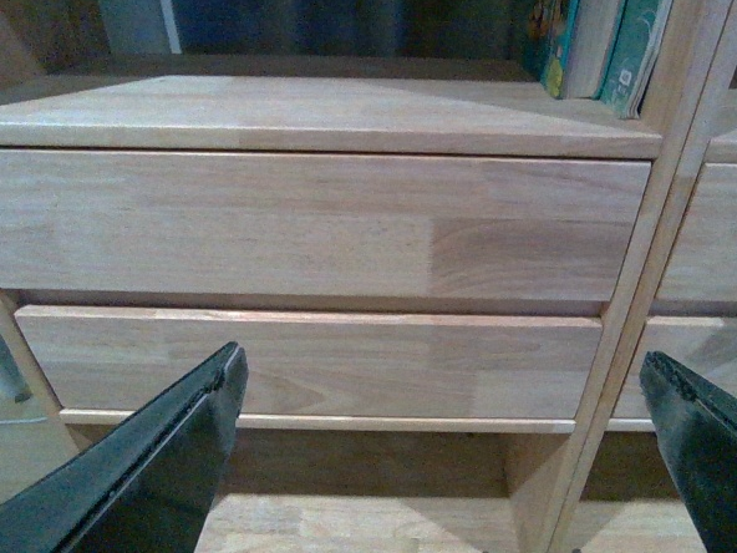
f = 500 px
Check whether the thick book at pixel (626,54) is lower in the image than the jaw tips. No
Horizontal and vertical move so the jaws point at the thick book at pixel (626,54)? Right: 17.9 cm / up: 1.4 cm
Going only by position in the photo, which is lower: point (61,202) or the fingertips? The fingertips
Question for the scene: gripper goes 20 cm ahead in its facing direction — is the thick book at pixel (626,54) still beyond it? Yes
